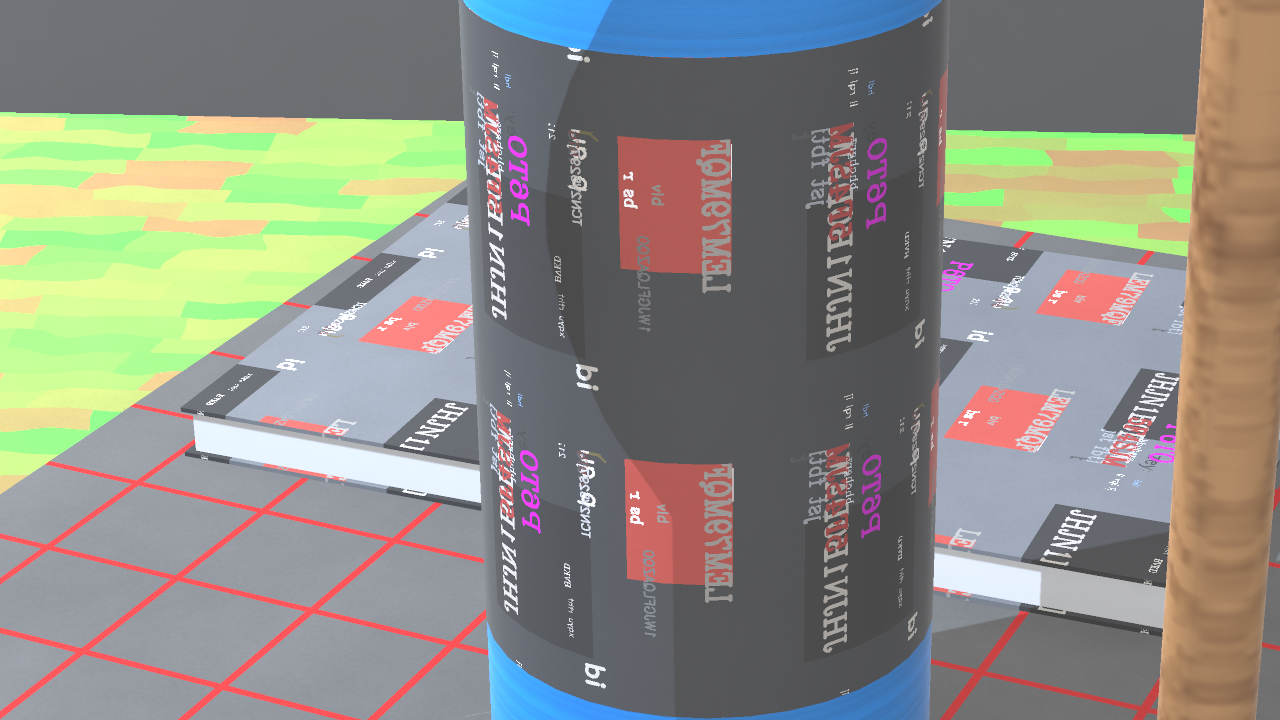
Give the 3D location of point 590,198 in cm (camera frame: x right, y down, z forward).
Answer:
(-0.7, -2.4, 43.2)

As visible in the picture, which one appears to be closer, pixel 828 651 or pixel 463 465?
pixel 828 651

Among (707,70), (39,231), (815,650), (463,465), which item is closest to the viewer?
(707,70)

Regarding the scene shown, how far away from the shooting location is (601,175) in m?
0.429

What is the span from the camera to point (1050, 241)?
0.746 m

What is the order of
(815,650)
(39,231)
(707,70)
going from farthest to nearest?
1. (39,231)
2. (815,650)
3. (707,70)

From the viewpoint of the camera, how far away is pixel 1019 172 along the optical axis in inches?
31.24

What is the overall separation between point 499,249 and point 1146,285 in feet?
0.914

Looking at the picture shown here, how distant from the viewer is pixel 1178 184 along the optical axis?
2.570 ft

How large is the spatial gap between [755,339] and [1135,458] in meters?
0.192

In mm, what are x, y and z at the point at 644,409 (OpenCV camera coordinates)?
(1, 7, 443)

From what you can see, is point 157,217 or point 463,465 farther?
point 157,217

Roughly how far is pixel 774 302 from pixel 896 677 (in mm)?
77

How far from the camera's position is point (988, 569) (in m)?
0.575

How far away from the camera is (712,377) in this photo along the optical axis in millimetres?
439

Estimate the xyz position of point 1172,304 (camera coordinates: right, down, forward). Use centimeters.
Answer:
(12.4, -1.3, 67.9)

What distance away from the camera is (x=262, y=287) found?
730mm

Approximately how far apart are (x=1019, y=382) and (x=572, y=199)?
0.230m

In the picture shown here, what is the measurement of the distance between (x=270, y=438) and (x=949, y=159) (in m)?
0.248

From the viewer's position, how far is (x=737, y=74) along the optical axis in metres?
0.419

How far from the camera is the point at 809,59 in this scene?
1.381 ft

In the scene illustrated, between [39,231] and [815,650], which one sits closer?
[815,650]

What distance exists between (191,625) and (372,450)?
67mm
